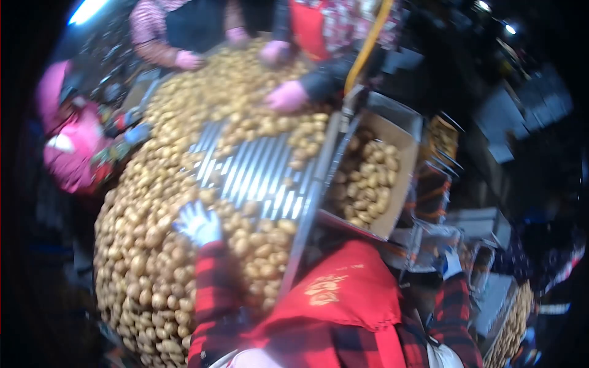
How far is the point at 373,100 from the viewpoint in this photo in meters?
0.749

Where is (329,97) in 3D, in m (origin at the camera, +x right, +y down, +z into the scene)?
(0.083, -0.314, 0.590)

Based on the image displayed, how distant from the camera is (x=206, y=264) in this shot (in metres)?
0.375

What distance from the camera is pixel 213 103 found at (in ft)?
2.053

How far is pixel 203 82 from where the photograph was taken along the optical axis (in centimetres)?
64.3

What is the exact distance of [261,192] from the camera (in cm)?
58.5

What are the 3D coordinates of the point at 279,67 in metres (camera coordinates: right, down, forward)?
(-0.106, -0.506, 0.663)

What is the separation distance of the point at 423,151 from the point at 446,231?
0.360 m

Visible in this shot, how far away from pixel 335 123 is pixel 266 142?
0.805 ft

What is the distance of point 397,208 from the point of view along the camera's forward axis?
0.584 m

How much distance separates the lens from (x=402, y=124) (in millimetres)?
707

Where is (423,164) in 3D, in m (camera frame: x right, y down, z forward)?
(0.525, -0.109, 0.717)

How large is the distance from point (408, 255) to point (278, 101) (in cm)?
69.5

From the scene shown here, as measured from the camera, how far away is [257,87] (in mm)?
649

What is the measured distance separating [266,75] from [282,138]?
30.5cm

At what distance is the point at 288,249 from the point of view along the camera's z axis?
1.567 feet
